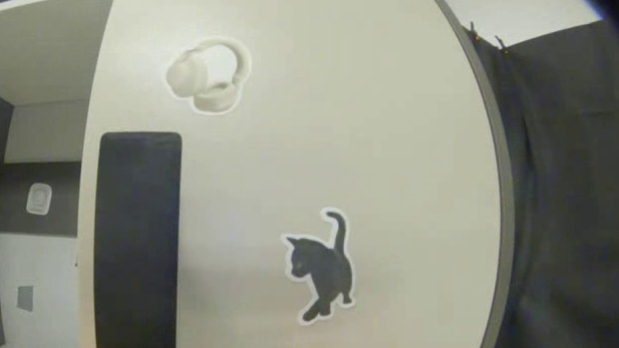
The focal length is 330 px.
Q: What's the as-the-crow-flies distance from the surface at (293, 324) to the surface at (40, 169) in mm?
A: About 423mm, straight-line.
Q: What's the camera's distance to the surface at (67, 82) in mm?
A: Estimated at 316mm.
Q: Would you say the surface at (293, 324) lies more than 80mm from where the camera is?
A: yes
Q: Which has the larger distance to the camera, the surface at (173, 11) or the surface at (40, 169)?
A: The surface at (40, 169), it's more distant.
